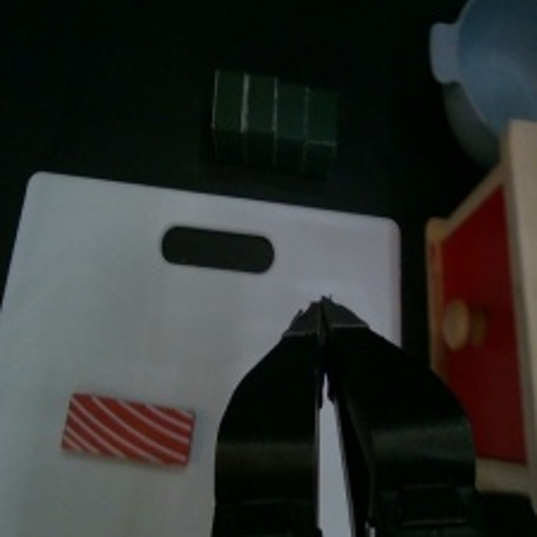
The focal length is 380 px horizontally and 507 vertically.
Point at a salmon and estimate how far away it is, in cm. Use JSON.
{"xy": [132, 430], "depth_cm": 21.8}
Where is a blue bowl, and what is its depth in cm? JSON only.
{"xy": [523, 53], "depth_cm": 28.5}
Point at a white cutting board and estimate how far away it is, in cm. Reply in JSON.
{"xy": [142, 282], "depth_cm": 24.8}
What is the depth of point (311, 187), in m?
0.28
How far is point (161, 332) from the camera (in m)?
0.24
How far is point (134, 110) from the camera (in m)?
0.28
